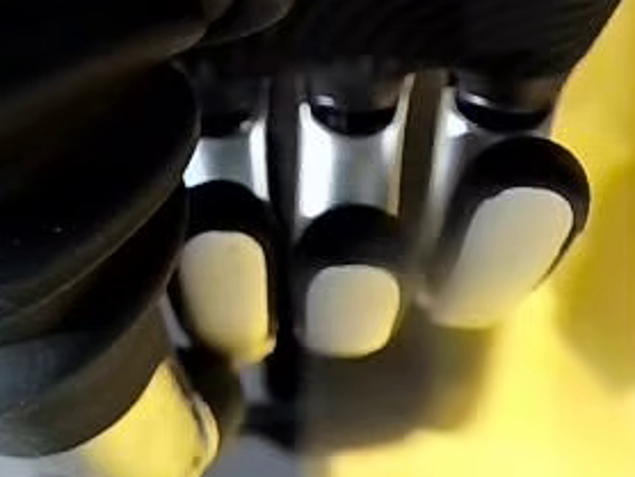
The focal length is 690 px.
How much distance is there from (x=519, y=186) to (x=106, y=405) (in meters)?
0.063

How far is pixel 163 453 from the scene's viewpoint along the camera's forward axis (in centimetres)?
8.4

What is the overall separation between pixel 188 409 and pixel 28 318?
3.8 centimetres

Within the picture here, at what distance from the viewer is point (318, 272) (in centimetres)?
10.1

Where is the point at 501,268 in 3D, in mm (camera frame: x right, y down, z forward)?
(27, 5, 108)

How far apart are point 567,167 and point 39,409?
3.02 inches

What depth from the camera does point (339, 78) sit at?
0.094 meters

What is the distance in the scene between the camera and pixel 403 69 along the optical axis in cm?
9.0

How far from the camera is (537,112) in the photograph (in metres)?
0.102

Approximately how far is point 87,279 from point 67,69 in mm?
19

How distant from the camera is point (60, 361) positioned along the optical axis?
0.058 meters

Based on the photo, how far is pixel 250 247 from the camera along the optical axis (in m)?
0.098

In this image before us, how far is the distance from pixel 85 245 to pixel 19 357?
0.013 meters

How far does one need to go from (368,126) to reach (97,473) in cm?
5.9

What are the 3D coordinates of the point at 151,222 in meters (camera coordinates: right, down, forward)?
(-0.016, -0.001, 0.065)

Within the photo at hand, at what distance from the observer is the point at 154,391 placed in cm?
7.7

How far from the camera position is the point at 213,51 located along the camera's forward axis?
0.086 metres

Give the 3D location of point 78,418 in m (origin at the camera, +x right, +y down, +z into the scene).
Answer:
(-0.024, 0.018, 0.065)
